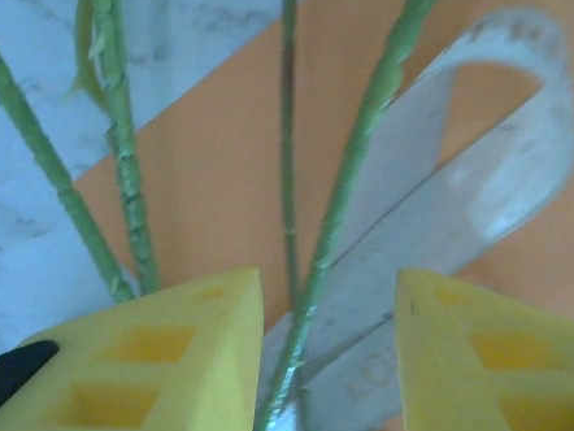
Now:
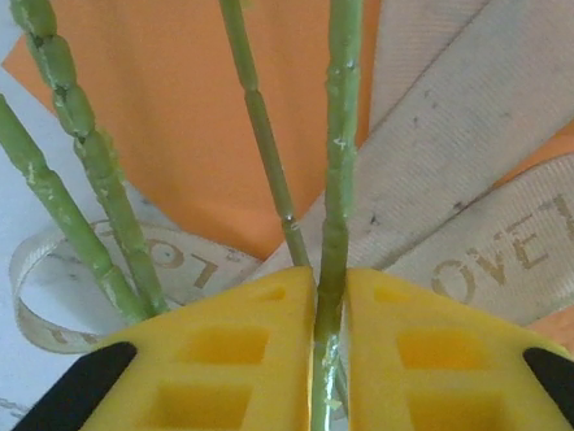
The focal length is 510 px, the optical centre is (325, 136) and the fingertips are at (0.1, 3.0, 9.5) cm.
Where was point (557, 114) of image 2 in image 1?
[452, 263]
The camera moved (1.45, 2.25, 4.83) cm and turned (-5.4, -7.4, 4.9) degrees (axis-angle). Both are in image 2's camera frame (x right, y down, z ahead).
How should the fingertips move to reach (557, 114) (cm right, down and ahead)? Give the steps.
Same point in image 1: (452, 263)
Lens distortion: small
With the camera's turn undone = (452, 263) rotated by (5.4, 7.4, -4.9) degrees = (530, 203)
Disparity in y = 203 - 114 = 89 px
Pixels from centre = 203 - 136 = 67 px
Depth = (focal length * move down - pixels from centre * move ahead) / disparity = (510 * 2.25 - 67 * 4.83) / 89 = (1147.5 - 323.61) / 89 = 823.89 / 89 = 9.3 cm
Right of the camera = (x - centre x) * depth / focal length = (557 - 325) * 9.3 / 510 = 4.2 cm
Down from the camera = (y - centre y) * depth / focal length = (114 - 136) * 9.3 / 510 = -0.4 cm
Offset = (right, down, depth) - fingertips = (4.2, -0.4, 9.3) - (0.1, 3.0, 9.5) = (4.1, -3.4, -0.2) cm
Would the fingertips close on that exact spot? no
